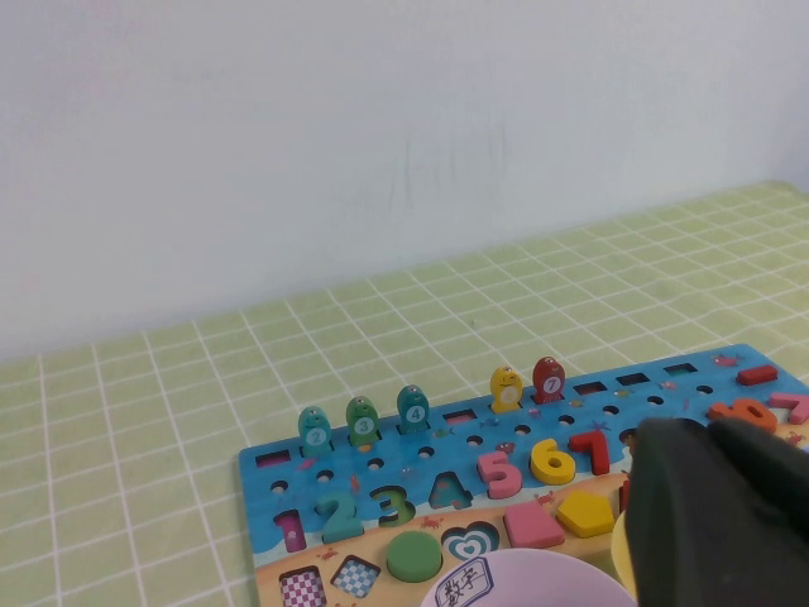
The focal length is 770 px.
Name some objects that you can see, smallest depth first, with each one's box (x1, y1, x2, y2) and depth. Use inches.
pink plate: [421, 549, 636, 607]; 16.9 in
green round block: [387, 531, 442, 583]; 18.7 in
pink square block: [504, 500, 565, 549]; 19.3 in
yellow hexagon block: [556, 491, 614, 537]; 19.5 in
yellow number six: [530, 439, 576, 486]; 21.2 in
red number seven: [478, 451, 522, 500]; 21.2 in
colorful wooden puzzle board: [239, 345, 809, 607]; 21.5 in
red number seven: [569, 430, 609, 475]; 22.0 in
teal fish toy: [298, 406, 331, 458]; 22.3 in
teal fish toy: [397, 384, 430, 434]; 23.0 in
red fish toy: [532, 357, 565, 405]; 24.0 in

